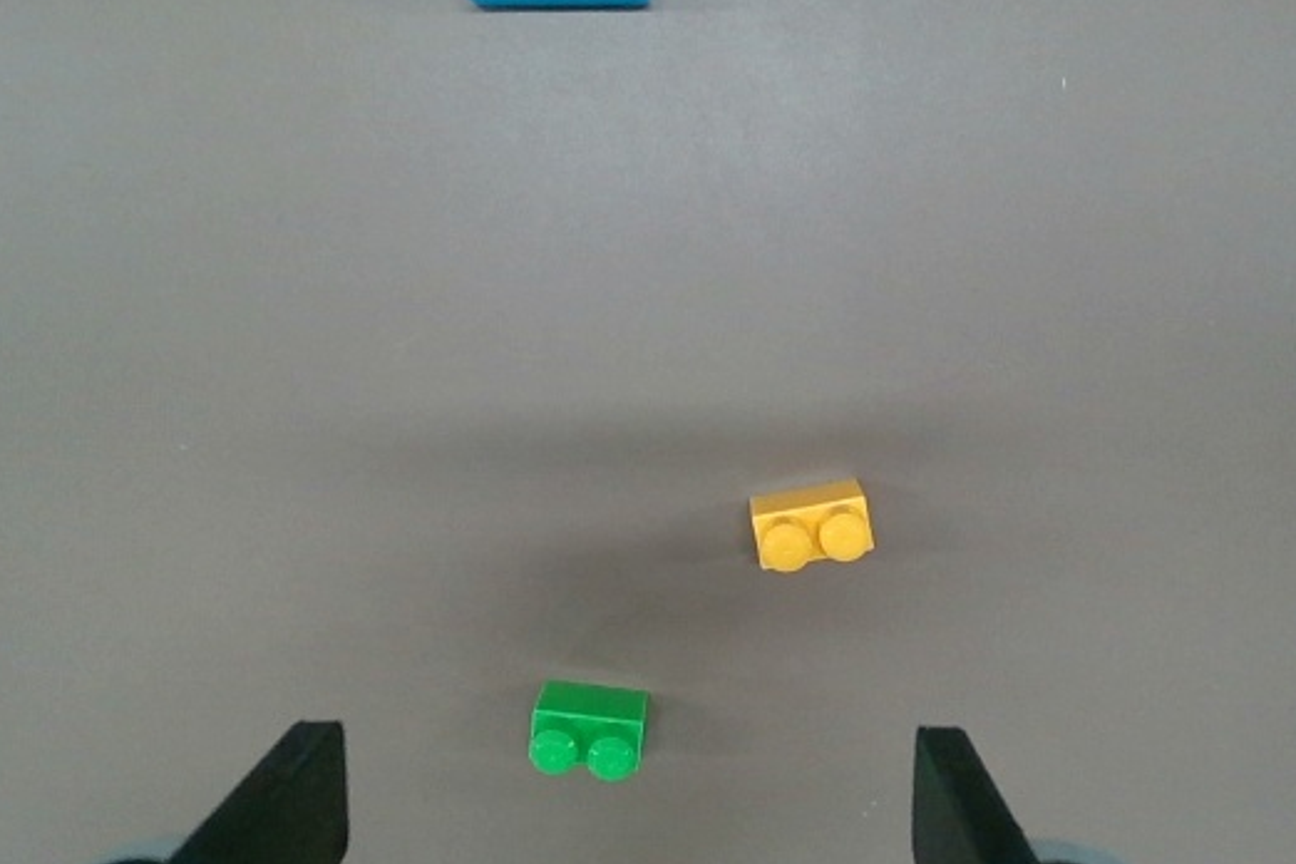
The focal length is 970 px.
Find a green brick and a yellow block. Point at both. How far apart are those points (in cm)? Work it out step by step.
Green brick: at (592, 728), depth: about 53.8 cm
Yellow block: at (810, 527), depth: about 50.9 cm
Gap across the image: about 16.7 cm
Depth gap = 53.8 - 50.9 = 2.9 cm
Distance = sqrt(gap across the image^2 + depth gap^2) = sqrt(16.7^2 + 2.9^2) = 16.9 cm
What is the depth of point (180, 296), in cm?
53.7
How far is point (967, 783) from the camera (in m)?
0.127
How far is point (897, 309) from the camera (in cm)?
53.7
